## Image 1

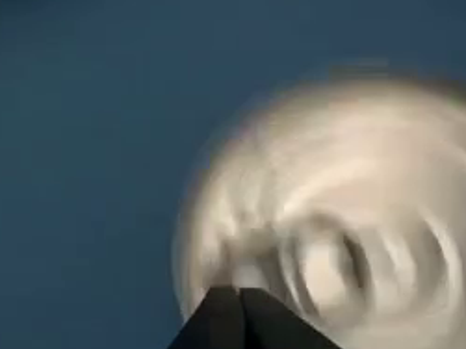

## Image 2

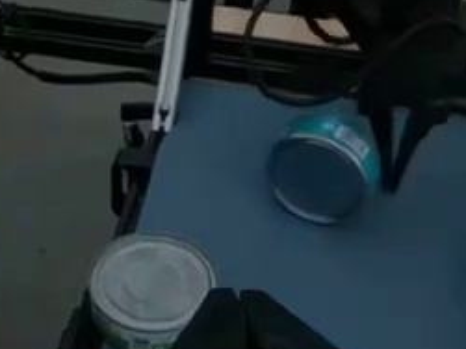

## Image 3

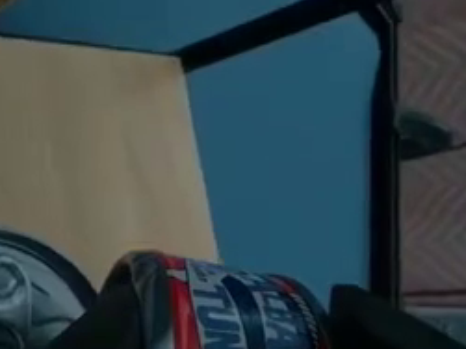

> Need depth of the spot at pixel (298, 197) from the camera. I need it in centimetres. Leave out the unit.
41.8
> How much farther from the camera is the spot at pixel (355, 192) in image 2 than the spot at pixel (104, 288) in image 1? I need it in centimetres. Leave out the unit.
30.6
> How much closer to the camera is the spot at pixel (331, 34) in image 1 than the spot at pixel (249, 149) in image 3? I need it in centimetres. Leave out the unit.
18.1
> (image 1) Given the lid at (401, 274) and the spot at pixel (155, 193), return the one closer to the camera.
lid at (401, 274)
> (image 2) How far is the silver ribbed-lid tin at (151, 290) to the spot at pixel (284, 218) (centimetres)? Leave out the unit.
15.1
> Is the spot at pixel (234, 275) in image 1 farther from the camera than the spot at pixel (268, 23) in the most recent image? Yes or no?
no
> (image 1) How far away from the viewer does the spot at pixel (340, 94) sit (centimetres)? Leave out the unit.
13.1
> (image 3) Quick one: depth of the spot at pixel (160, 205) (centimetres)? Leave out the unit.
23.5
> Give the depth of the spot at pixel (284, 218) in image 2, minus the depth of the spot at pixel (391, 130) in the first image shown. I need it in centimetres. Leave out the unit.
36.8
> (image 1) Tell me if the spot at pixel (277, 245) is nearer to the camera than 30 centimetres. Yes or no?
yes
